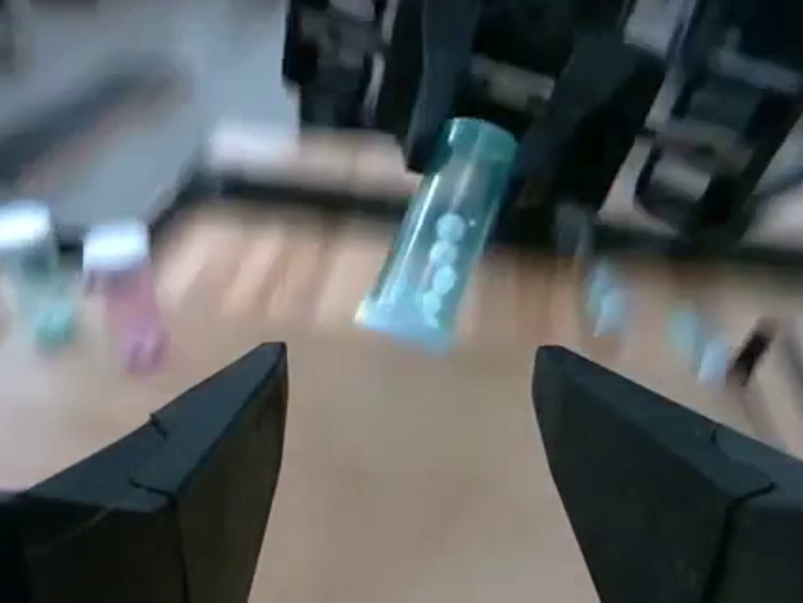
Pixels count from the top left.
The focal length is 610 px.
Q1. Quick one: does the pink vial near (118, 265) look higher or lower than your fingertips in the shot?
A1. The pink vial near (118, 265) is higher in the shot.

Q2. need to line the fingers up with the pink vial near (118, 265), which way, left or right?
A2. To center on the pink vial near (118, 265), the arm must translate left.

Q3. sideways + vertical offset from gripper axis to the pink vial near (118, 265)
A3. The sideways and vertical offset from the gripper's axis to the pink vial near (118, 265) is 112 millimeters to the left and 29 millimeters down.

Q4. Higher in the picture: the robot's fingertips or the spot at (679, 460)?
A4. The robot's fingertips are higher in the picture.

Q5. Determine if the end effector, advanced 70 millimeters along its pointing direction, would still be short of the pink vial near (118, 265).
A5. Yes.

